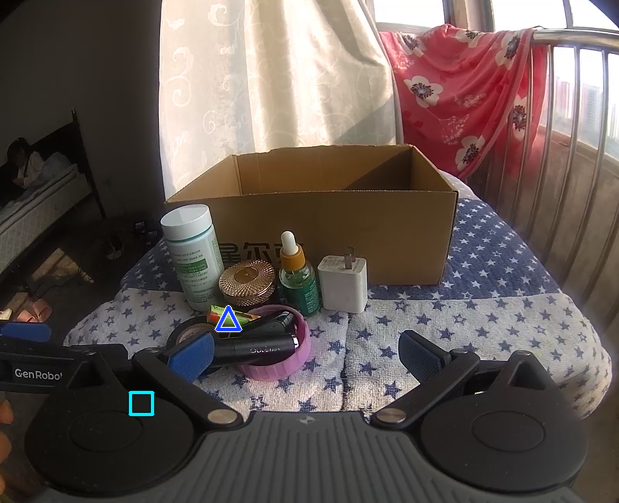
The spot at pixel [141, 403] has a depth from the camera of 5.5cm.
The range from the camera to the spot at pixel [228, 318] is 20.7cm.
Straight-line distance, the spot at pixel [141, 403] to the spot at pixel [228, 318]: 15.3cm.
